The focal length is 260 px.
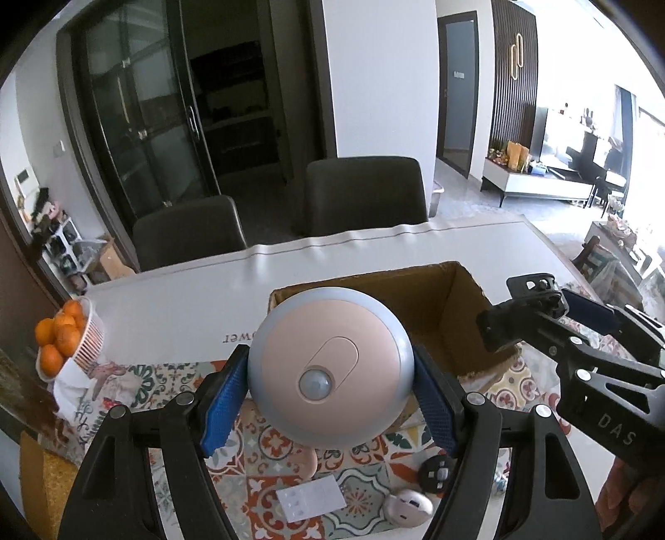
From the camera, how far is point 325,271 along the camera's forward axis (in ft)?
1.713

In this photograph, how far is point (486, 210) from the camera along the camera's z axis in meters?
2.022

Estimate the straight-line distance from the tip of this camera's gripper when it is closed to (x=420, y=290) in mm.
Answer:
214

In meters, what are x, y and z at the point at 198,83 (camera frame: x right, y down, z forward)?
(-1.521, -2.297, 1.980)

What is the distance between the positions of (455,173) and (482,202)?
2.572ft

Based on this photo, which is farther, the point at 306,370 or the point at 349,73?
the point at 349,73

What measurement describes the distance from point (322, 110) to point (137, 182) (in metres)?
1.221

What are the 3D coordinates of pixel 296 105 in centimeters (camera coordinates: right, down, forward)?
(-19.0, -99.8, 118.4)

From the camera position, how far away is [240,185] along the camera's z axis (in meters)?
2.731

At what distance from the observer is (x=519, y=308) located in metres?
0.112

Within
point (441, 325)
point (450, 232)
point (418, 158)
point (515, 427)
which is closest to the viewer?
point (515, 427)

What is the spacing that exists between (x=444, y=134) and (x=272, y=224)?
2831mm

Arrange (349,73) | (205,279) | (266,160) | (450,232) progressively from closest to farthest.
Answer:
(205,279) < (450,232) < (349,73) < (266,160)

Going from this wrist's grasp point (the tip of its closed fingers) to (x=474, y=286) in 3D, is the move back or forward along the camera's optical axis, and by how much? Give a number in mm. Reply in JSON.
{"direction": "forward", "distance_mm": 130}

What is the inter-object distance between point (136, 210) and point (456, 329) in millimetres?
1895

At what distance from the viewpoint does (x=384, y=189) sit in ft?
2.359

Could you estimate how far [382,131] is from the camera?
1176mm

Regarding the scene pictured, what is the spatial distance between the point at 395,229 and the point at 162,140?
1.411 meters

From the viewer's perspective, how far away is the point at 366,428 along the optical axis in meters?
0.084

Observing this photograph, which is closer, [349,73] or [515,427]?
[515,427]

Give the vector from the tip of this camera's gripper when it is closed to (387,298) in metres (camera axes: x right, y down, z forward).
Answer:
(0.071, -0.016, 0.178)

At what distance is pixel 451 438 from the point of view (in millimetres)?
58

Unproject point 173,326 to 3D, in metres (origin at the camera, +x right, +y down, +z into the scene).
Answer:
(-0.320, 0.089, 0.448)

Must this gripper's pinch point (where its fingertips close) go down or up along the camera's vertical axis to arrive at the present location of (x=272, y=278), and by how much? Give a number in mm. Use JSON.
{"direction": "up", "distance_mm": 44}

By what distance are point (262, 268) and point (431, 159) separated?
51.09 inches

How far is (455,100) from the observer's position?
2.457 meters

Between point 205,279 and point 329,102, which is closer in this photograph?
point 205,279
